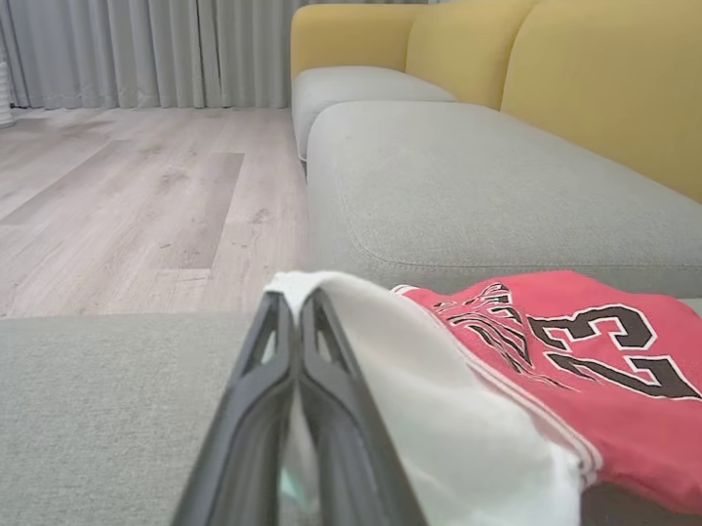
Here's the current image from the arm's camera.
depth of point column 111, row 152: 7 feet
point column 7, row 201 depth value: 5 feet
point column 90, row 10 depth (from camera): 10 feet
